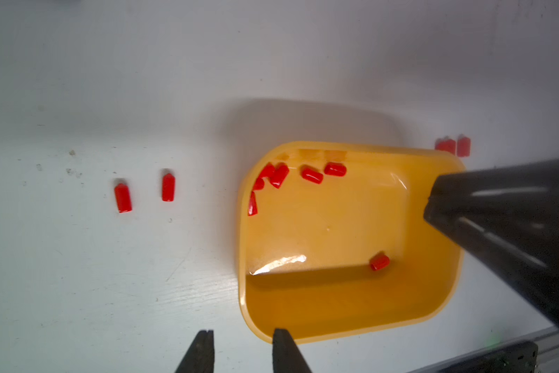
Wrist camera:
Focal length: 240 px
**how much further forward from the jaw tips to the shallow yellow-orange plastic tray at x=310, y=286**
Approx. 14.2 cm

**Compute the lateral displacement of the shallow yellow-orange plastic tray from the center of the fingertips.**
Right: 7.5 cm

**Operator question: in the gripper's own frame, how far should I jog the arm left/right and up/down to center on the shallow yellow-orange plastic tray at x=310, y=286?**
Right: 7.5 cm, down: 11.2 cm

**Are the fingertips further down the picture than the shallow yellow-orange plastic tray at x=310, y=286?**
Yes

